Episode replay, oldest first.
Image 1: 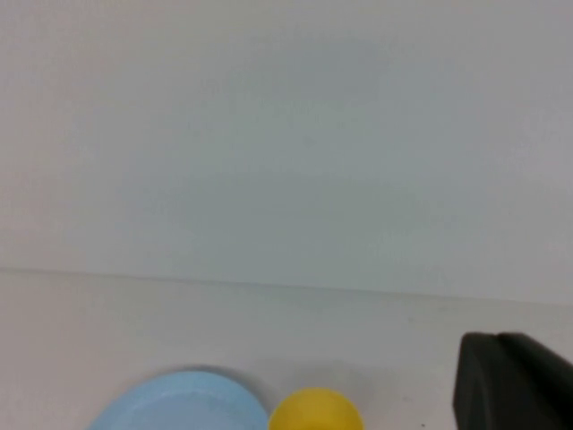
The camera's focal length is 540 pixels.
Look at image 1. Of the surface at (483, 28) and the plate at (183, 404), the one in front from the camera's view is the surface at (483, 28).
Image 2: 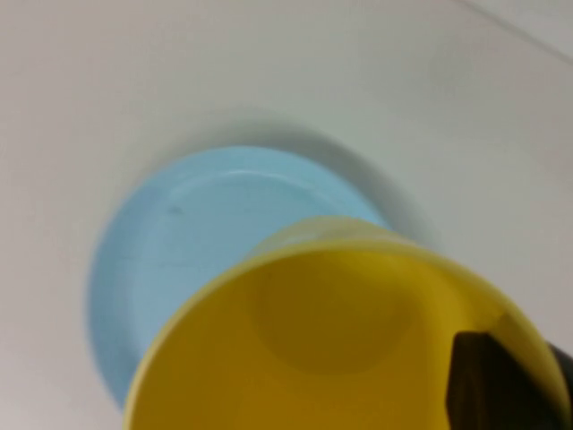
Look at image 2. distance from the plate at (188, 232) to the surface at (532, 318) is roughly 21 cm
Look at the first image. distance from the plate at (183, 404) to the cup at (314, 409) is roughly 14 cm
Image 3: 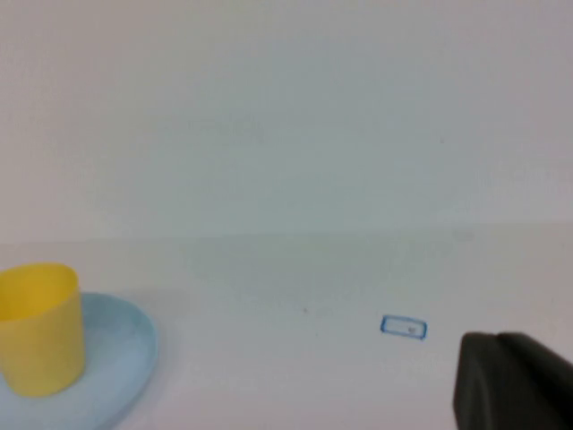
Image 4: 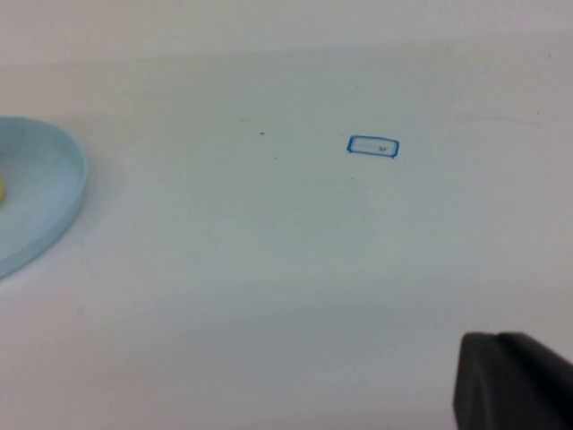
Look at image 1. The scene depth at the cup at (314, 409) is 45 cm.
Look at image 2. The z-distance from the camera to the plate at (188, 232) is 33 cm.
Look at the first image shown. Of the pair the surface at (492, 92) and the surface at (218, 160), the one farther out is the surface at (218, 160).
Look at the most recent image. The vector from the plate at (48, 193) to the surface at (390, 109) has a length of 26 cm.
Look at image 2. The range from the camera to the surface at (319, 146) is 33 cm.
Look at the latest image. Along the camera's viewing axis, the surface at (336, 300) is 29 cm out.
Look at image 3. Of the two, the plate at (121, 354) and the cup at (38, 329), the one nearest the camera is the cup.
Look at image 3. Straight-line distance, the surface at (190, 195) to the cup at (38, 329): 27 cm.
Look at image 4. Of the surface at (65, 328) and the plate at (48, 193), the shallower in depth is the surface at (65, 328).
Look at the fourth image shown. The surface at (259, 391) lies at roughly 25 cm from the camera.
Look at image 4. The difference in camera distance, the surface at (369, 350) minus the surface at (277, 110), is -15 cm.
